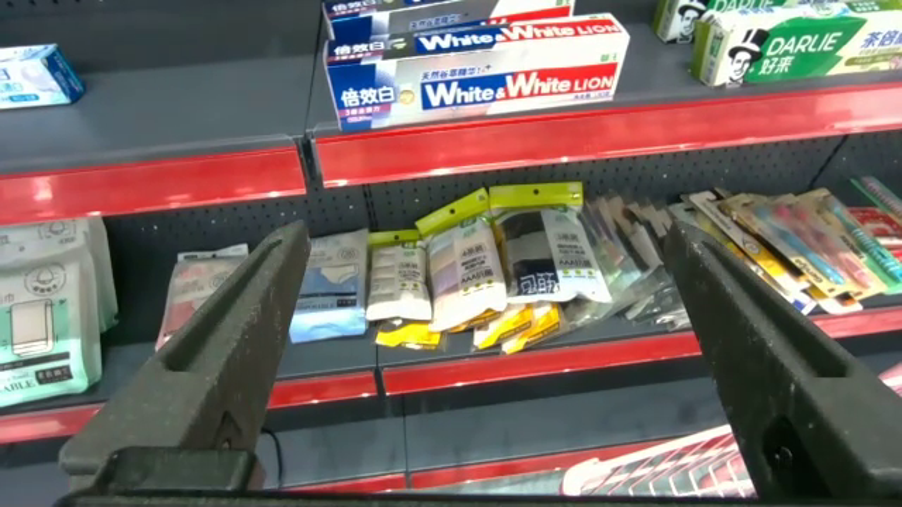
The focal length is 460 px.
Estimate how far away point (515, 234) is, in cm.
70.0
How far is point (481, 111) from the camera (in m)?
0.368
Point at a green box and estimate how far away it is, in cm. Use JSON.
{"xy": [765, 44], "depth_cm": 36.8}
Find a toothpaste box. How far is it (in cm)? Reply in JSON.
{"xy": [481, 71], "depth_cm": 34.4}
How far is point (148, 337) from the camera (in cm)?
72.9
